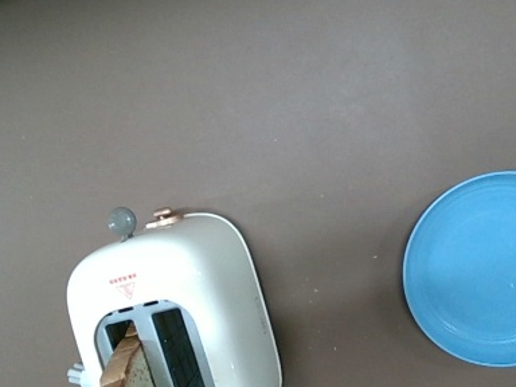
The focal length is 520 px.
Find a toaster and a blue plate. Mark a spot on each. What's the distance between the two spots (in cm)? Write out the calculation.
Toaster: pixel (178, 280), depth ≈ 41.0 cm
Blue plate: pixel (507, 260), depth ≈ 53.1 cm
Gap across the image ≈ 31.3 cm
Depth gap = 53.1 − 41.0 = 12.1 cm
Distance = √(gap across the image² + depth gap²) = √(31.3² + 12.1²) = 33.6 cm
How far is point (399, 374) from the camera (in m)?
0.57
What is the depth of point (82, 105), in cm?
55.8
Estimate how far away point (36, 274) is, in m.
0.60
